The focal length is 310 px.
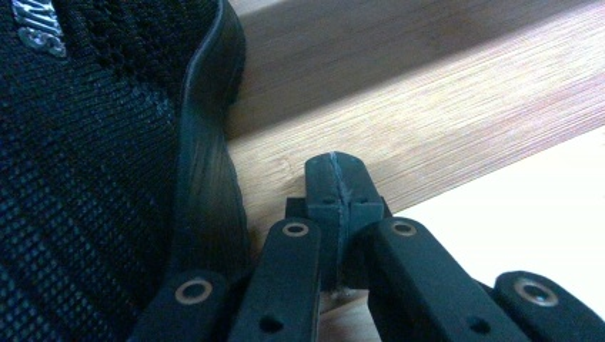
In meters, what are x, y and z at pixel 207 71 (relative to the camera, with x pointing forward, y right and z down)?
(0.121, -0.037, -0.039)

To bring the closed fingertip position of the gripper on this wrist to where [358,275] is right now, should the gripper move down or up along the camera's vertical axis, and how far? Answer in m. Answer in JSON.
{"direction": "down", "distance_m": 0.021}

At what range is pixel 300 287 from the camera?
5.6 centimetres

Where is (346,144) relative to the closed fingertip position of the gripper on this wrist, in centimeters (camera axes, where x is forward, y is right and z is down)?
(1.5, 0.8, -1.8)

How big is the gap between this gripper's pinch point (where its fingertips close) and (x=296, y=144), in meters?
0.029

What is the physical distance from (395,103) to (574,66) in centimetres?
7.6

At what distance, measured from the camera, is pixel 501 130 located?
0.120 metres

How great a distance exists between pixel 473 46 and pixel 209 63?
0.399ft

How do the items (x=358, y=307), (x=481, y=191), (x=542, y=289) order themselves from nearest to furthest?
(x=542, y=289)
(x=358, y=307)
(x=481, y=191)

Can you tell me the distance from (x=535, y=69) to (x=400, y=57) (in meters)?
0.057

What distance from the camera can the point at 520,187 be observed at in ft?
0.348

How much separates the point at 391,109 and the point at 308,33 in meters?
0.071

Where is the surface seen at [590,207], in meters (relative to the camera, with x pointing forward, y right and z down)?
(0.102, 0.095, 0.012)

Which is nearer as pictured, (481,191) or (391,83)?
(481,191)

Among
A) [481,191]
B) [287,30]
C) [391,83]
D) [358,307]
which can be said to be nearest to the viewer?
[358,307]

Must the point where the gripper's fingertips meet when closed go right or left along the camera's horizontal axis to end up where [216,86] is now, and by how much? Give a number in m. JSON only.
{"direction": "left", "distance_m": 0.046}

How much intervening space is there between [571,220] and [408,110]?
68 mm

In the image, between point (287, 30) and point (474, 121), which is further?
point (287, 30)

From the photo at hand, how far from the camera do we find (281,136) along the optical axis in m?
0.136

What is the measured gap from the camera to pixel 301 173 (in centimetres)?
12.5

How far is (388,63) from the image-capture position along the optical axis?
149 mm

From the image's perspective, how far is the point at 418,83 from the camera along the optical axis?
0.457 feet

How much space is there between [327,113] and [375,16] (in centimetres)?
7.4

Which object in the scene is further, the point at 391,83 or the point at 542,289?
the point at 391,83

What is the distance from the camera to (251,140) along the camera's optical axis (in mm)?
137

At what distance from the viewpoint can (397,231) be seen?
0.071 meters

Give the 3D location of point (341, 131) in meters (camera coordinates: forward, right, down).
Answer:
(0.132, 0.017, -0.017)
